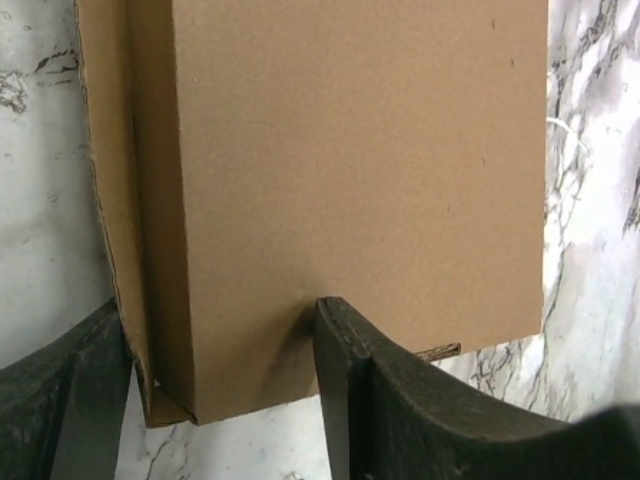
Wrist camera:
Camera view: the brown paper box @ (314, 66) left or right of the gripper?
right
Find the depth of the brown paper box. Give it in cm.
14.2
